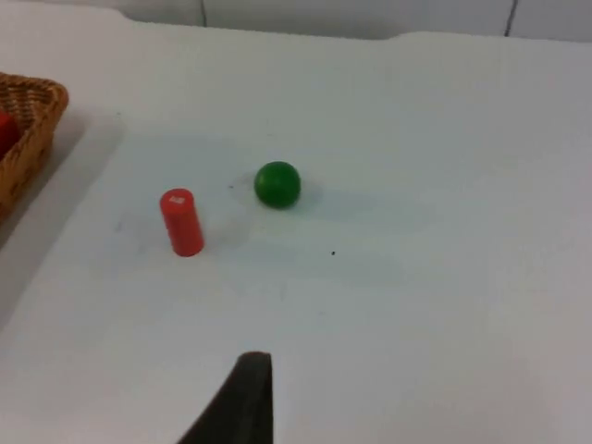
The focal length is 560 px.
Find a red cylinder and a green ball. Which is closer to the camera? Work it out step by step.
Red cylinder: pixel (178, 207), depth ≈ 46.3 cm
Green ball: pixel (278, 178), depth ≈ 51.4 cm
Comparison: 46.3 < 51.4
Answer: red cylinder
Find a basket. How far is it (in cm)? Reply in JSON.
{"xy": [35, 102], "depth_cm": 58.9}
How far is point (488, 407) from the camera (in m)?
0.40
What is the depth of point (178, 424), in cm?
40.5
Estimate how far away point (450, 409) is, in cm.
40.2
